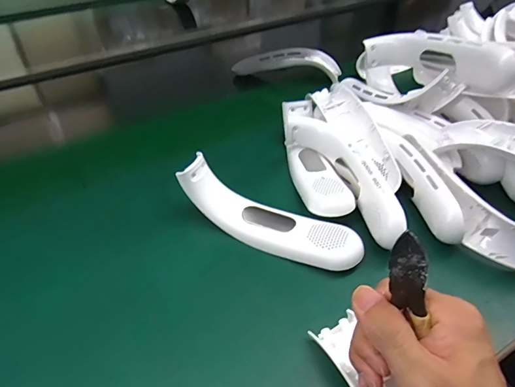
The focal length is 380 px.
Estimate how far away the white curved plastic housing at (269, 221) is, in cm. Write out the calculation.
Edges: (176, 172), (356, 265)
Actual size: about 20.6 cm
Size in the image = sqrt((356 - 176)^2 + (265 - 172)^2) = 203 px
Distance = focal length * actual size / size in the image = 380 * 20.6 / 203 = 38.6 cm
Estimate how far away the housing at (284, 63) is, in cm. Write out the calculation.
Edges: (233, 65), (341, 74)
Actual size: about 20.2 cm
Size in the image = sqrt((341 - 233)^2 + (74 - 65)^2) = 108 px
Distance = focal length * actual size / size in the image = 380 * 20.2 / 108 = 71.1 cm
